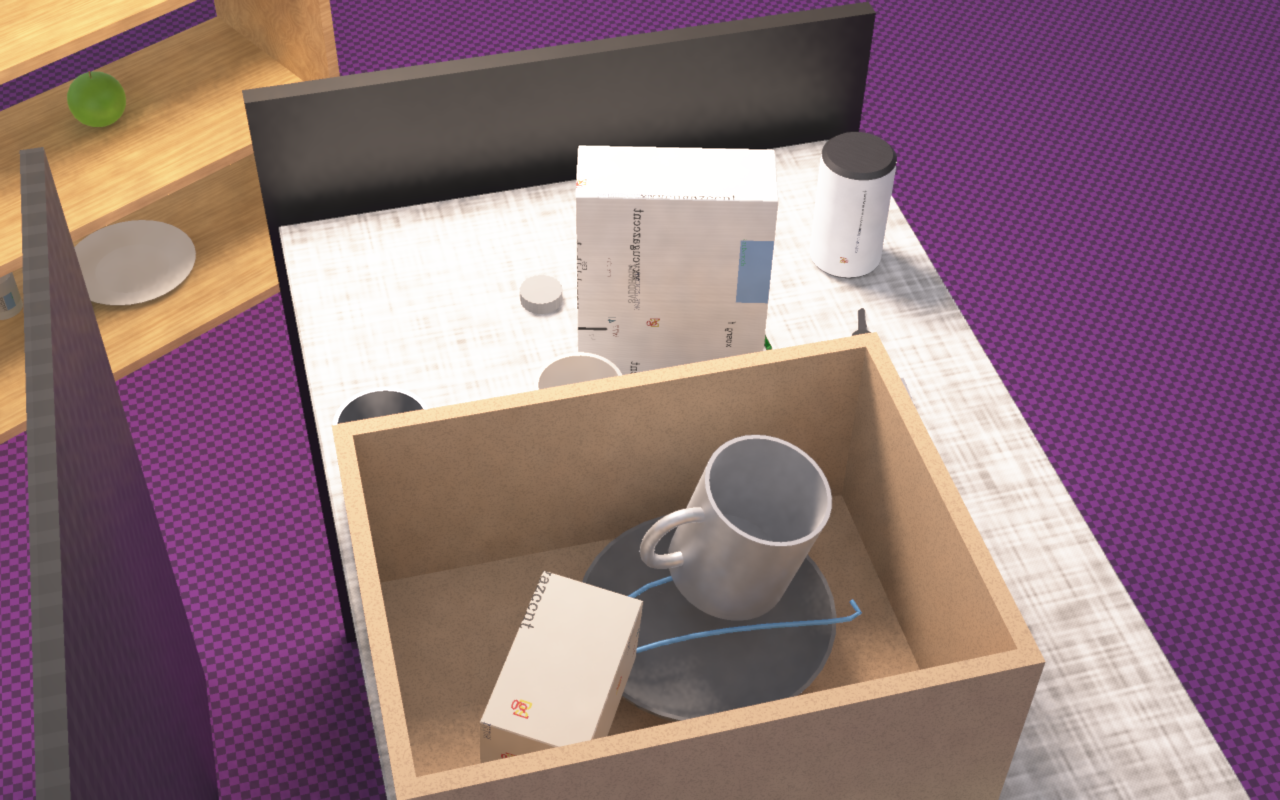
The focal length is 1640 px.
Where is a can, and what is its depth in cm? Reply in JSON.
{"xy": [852, 204], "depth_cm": 143.3}
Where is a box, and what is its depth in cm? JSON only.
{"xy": [673, 253], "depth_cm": 127.2}
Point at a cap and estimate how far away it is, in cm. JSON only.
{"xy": [541, 294], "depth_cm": 146.0}
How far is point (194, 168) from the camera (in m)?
2.243
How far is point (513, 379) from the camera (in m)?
1.404
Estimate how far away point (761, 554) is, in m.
1.095
